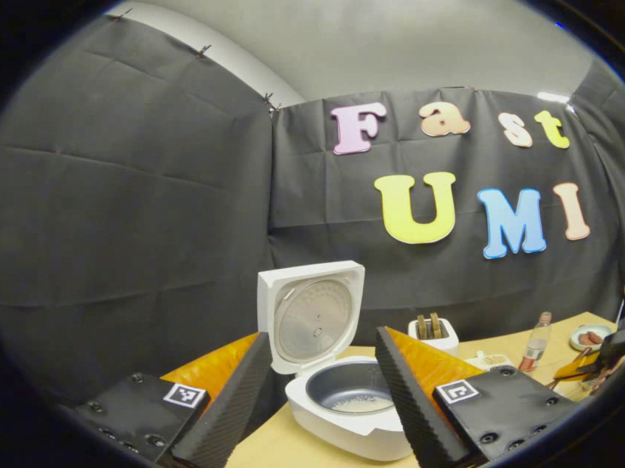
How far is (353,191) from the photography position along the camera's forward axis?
3.407 feet

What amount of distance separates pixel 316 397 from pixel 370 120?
1305 mm

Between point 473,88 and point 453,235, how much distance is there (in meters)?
0.972

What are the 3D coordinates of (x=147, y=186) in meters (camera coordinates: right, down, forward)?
(-0.527, -0.166, 0.601)

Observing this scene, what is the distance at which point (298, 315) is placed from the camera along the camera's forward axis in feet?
1.398

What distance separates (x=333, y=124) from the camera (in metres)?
1.165

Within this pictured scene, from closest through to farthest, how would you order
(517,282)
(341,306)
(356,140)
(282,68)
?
(341,306) → (517,282) → (356,140) → (282,68)

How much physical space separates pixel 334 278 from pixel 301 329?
13.5cm

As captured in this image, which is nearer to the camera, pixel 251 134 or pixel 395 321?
pixel 395 321

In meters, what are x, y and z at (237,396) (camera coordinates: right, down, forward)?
(-0.035, 0.084, 0.079)

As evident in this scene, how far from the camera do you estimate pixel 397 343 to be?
12.3 cm

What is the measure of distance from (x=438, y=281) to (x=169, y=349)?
1025mm

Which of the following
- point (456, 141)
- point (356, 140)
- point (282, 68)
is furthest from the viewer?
point (282, 68)

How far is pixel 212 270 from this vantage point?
0.832 meters

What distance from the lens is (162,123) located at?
24.93 inches

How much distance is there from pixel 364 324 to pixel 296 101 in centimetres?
312.5

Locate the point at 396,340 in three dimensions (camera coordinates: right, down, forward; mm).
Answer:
(52, 76, 126)

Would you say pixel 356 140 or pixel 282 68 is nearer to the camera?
pixel 356 140

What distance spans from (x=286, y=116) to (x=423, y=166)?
35.89 inches

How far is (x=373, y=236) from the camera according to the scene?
0.961 metres

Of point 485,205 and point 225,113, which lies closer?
point 485,205

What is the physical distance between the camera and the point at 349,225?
1013mm

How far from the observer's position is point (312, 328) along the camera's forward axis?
0.460 meters
